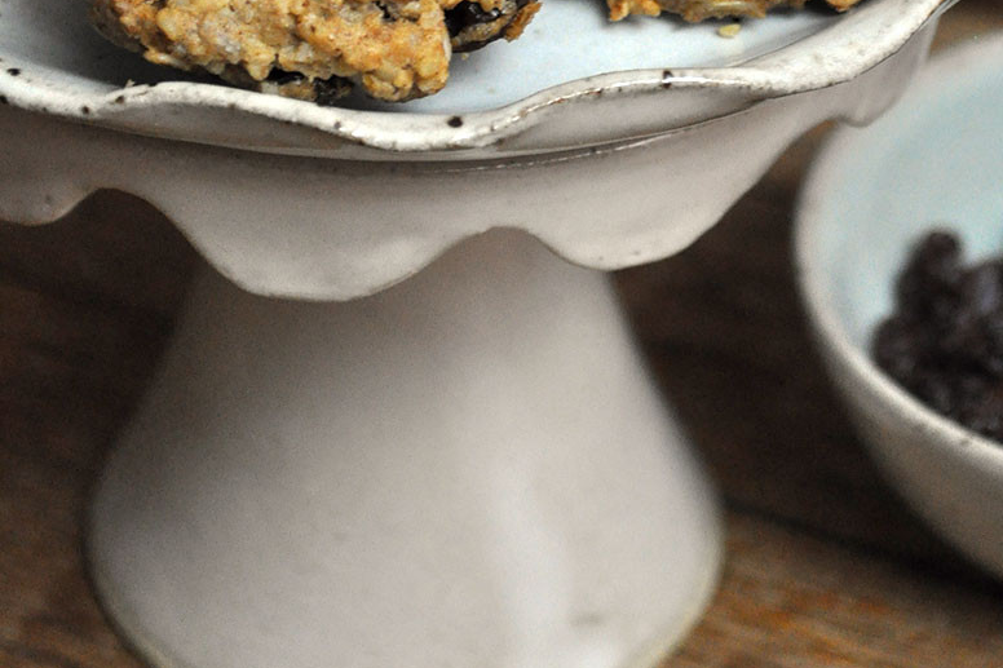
camera-to-surface at (813, 503) distance: 568 mm.
camera-to-surface at (350, 574) distance: 515 mm.
camera-to-pedestal base of stand at (406, 508) distance: 512 mm.
camera-to-surface at (275, 548) distance: 516 mm.
camera-to-surface at (752, 424) distance: 582 mm.
Distance (the pedestal base of stand at (406, 508), the surface at (752, 424)): 88 mm.
3D dist the surface at (350, 574) to the surface at (813, 503): 87 mm.
